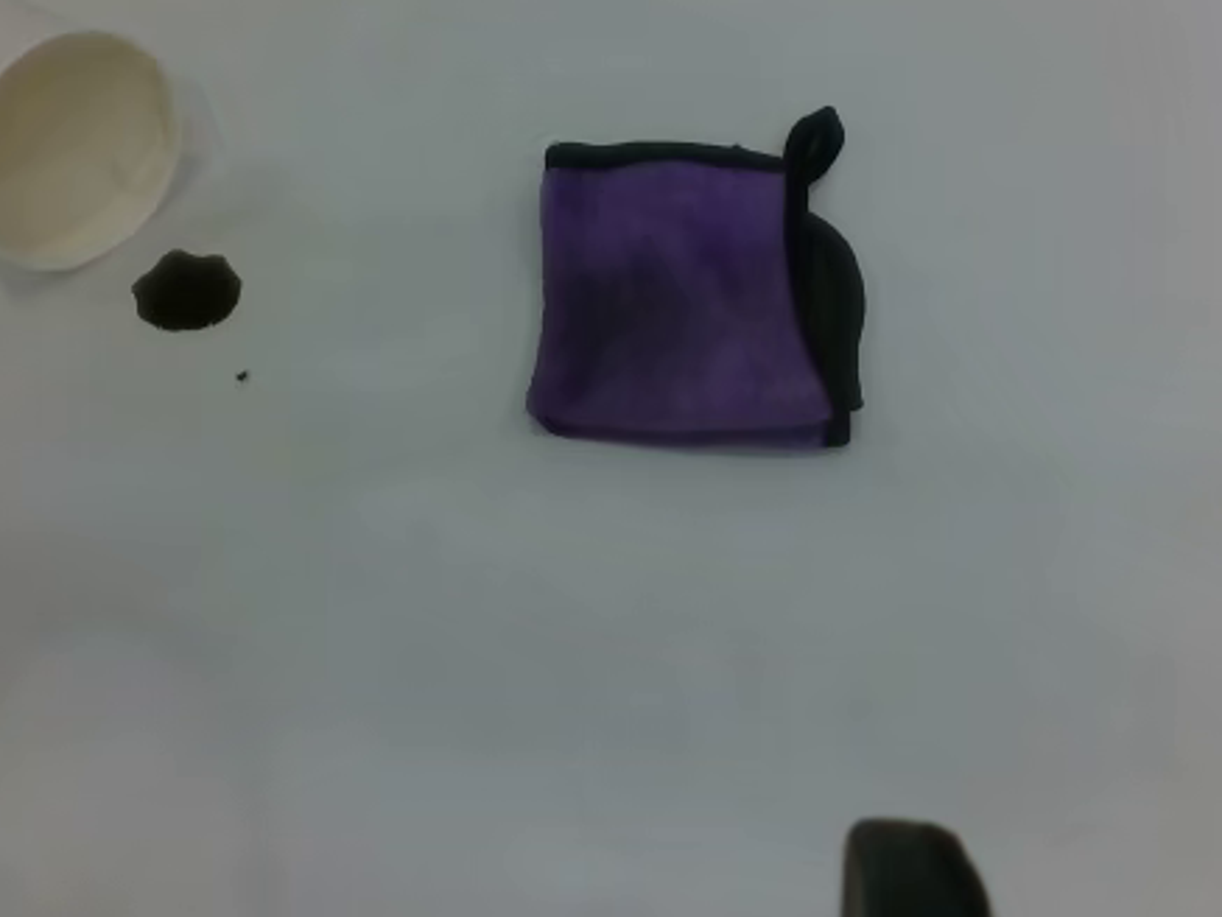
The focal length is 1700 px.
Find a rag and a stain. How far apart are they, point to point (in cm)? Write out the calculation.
Rag: pixel (686, 297), depth ≈ 58.5 cm
Stain: pixel (185, 292), depth ≈ 61.0 cm
Offset across the image ≈ 17.7 cm
Depth offset = 61.0 − 58.5 = 2.5 cm
Straight-line distance = √(offset across the image² + depth offset²) = √(17.7² + 2.5²) = 17.9 cm
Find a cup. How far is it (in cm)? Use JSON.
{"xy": [29, 135], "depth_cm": 62.0}
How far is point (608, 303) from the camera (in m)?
0.587
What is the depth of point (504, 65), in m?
0.651
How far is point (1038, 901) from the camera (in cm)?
47.5
